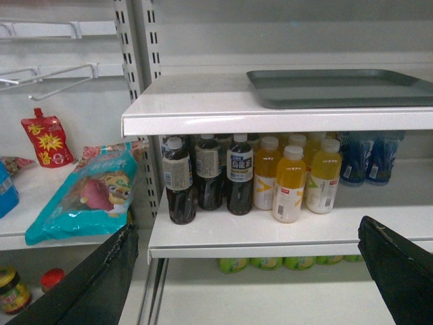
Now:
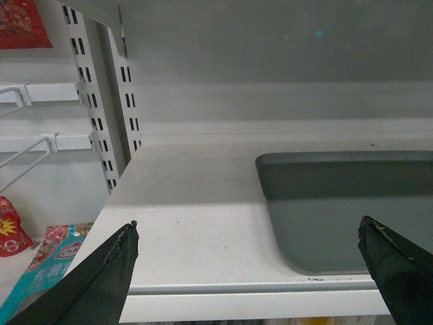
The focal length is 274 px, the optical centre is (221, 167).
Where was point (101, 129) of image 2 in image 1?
[130, 63]
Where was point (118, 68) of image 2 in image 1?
[145, 11]
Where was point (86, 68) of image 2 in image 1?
[121, 11]
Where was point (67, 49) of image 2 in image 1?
out of view
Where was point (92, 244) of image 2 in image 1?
[137, 105]
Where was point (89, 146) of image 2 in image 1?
[122, 73]
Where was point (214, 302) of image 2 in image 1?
[218, 121]
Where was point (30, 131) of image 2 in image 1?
[77, 62]
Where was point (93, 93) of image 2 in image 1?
[125, 32]
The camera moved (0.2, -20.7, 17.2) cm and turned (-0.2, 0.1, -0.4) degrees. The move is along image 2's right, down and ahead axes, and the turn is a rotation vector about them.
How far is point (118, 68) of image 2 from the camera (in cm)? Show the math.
Same point in image 1: (145, 11)
Lens distortion: small
With the camera's turn undone = (145, 11) rotated by (0.2, -0.1, 0.4) degrees = (145, 9)
Parallax in y = 9 − 68 = -59 px
Pixels from centre = 9 − 167 = -158 px
Depth = (focal length × move down − pixels from centre × move ahead) ÷ parallax = (274 × (-20.7) − (-158) × 17.2) ÷ (-59) = (-5671.8 − (-2717.6)) ÷ (-59) = -2954.2 ÷ (-59) = 50.1 cm
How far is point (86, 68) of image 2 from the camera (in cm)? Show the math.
Same point in image 1: (121, 11)
Lens distortion: small
With the camera's turn undone = (121, 11) rotated by (0.2, -0.1, 0.4) degrees = (121, 9)
Parallax in y = 9 − 68 = -59 px
Pixels from centre = 9 − 167 = -158 px
Depth = (focal length × move down − pixels from centre × move ahead) ÷ parallax = (274 × (-20.7) − (-158) × 17.2) ÷ (-59) = (-5671.8 − (-2717.6)) ÷ (-59) = -2954.2 ÷ (-59) = 50.1 cm
